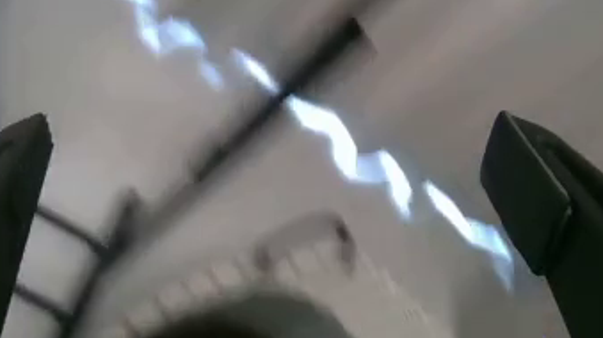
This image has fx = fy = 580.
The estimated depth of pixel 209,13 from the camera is 1.28 metres.
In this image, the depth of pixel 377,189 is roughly 1.52 metres.
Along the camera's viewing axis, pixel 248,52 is 1.34 metres out.
